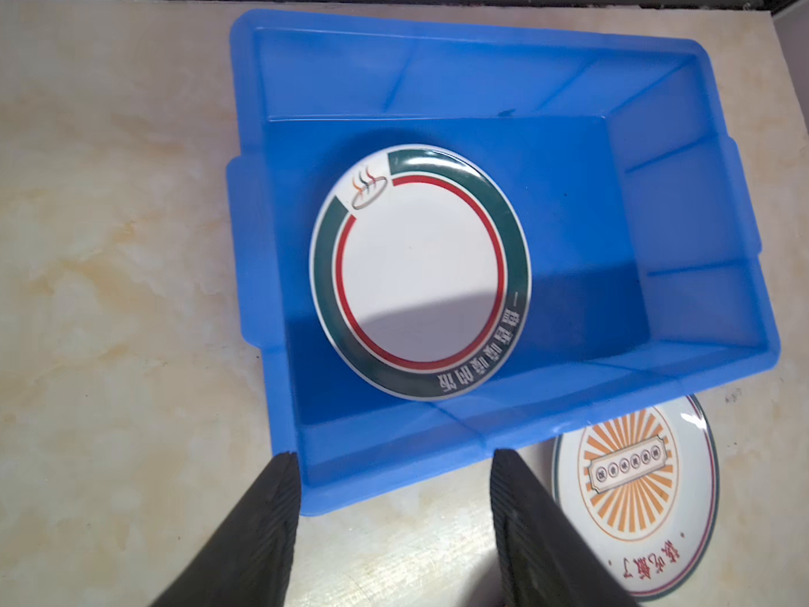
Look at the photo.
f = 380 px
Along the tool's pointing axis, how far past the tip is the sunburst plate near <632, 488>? 158 millimeters.
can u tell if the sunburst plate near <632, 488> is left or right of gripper Right.
